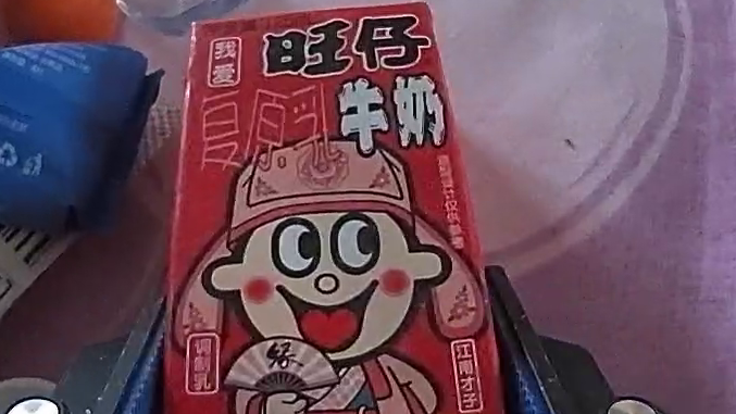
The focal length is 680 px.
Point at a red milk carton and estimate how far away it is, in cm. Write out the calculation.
Location: (328, 305)
Edge pixels: (171, 259), (475, 235)
Span in the image = sqrt((475 - 171)^2 + (259 - 235)^2) = 305 px
Real span ≈ 4.6 cm
Depth = focal length * real span / span in the image = 680 * 4.6 / 305 = 10.3 cm
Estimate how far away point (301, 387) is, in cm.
9.0
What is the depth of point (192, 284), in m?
0.098
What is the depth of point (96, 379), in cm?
8.5
